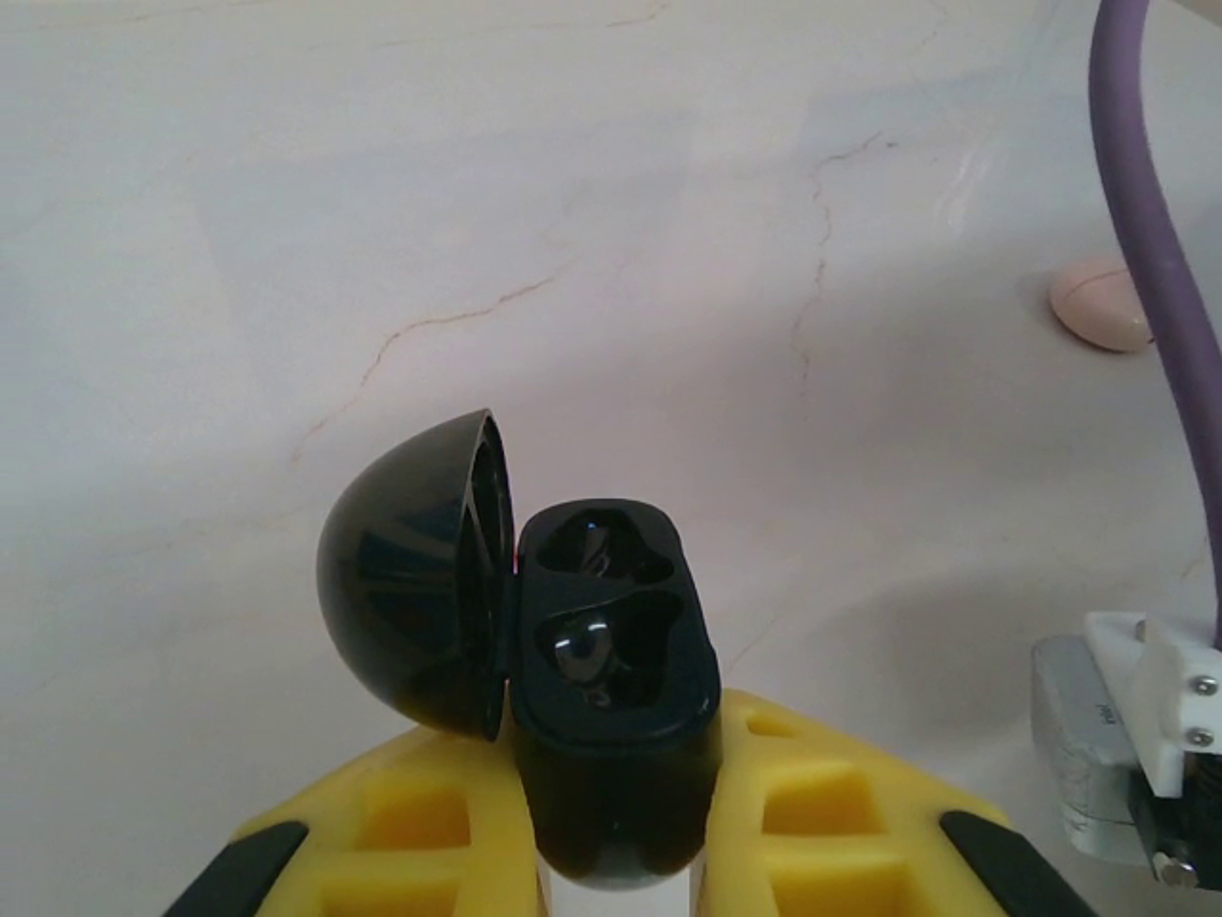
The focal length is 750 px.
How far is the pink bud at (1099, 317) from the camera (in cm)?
33.5
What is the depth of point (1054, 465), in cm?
28.1
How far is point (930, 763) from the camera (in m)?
0.206
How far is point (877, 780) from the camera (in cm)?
6.8
